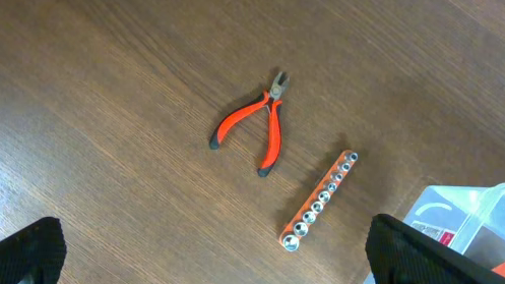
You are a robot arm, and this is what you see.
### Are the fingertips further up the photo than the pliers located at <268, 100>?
no

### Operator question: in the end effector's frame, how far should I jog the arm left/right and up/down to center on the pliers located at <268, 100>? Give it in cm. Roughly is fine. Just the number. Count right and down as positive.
5, 7

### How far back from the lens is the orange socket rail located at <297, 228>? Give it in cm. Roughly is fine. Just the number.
33

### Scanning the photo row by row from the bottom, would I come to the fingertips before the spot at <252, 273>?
no

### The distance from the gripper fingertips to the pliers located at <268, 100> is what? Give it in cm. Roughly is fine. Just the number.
27

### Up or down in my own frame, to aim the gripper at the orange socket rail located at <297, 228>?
down

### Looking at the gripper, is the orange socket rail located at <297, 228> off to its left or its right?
right

